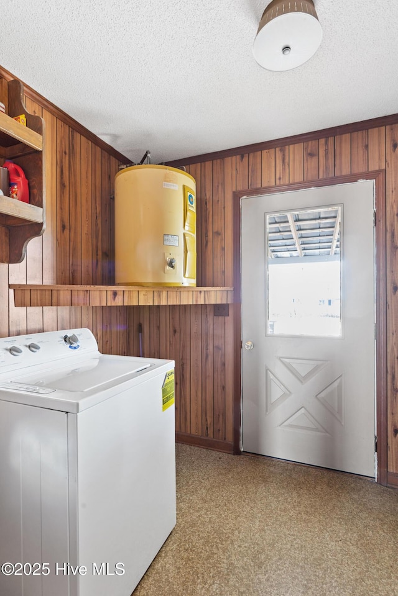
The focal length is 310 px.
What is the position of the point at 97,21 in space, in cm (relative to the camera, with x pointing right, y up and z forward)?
(-42, 116, 130)

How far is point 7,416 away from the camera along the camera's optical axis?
3.81 feet

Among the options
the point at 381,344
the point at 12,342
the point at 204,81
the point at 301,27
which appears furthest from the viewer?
the point at 381,344

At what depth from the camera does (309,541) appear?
1590 mm

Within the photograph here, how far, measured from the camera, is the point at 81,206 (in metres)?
2.09

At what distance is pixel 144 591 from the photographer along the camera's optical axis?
4.38 ft

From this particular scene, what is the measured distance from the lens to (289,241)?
230 centimetres

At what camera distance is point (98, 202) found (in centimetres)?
226

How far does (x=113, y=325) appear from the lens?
2457mm

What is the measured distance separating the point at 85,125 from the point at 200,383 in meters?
2.08

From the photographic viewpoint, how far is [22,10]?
4.08ft

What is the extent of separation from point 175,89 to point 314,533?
2533 millimetres

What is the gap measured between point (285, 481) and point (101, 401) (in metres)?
1.60

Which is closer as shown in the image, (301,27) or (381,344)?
(301,27)

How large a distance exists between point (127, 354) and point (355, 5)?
8.14ft

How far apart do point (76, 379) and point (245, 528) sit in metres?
1.25

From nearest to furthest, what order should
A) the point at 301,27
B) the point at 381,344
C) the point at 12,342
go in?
the point at 301,27
the point at 12,342
the point at 381,344

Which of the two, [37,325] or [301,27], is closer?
[301,27]

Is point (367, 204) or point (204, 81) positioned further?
point (367, 204)

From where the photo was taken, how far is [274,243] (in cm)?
234

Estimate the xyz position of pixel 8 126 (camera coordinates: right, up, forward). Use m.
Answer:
(-0.80, 0.72, 1.30)

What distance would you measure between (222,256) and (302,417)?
1.36 meters

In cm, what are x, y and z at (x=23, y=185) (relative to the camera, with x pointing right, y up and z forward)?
(-83, 53, 146)
